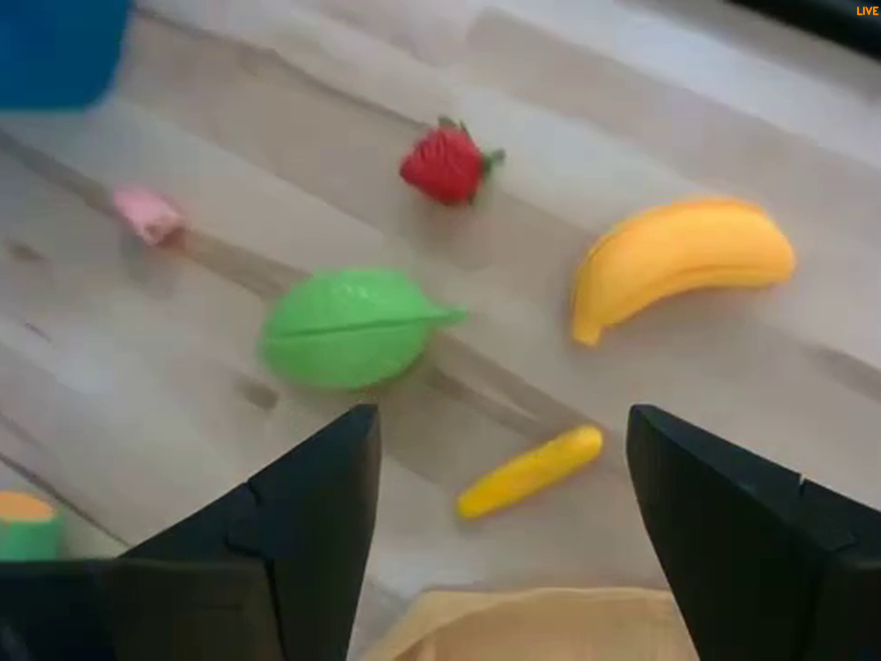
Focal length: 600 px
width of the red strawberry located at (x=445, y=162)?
About 1.3 in.
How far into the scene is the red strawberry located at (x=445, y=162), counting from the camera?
About 10.1 in.
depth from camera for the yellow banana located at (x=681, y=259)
About 9.4 in.
